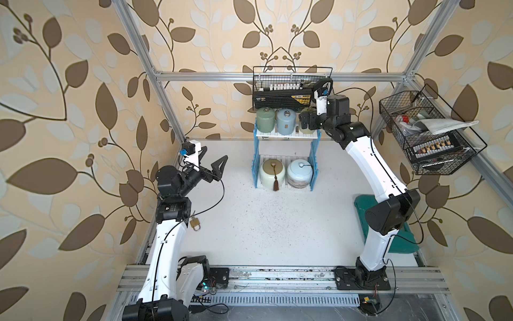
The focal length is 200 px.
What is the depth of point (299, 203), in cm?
95.8
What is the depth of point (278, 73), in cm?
93.1
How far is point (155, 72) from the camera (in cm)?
91.9
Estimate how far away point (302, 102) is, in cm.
85.5
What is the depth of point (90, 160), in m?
0.621
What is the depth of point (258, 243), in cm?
84.6
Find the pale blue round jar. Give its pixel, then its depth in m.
(299, 172), 0.917 m
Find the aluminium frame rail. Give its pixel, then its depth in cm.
(154, 77), 93.2 cm
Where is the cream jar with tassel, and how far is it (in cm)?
(272, 171), 92.8 cm
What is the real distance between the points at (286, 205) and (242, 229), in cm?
23.6
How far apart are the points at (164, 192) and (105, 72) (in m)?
0.509
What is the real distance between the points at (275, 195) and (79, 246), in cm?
73.1
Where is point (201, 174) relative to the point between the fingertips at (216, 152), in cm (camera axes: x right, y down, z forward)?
-3.2, 7.3, -6.9
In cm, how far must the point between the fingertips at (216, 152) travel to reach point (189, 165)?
13.2
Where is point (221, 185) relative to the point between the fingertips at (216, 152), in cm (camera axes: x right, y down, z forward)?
4.6, 10.1, -12.6
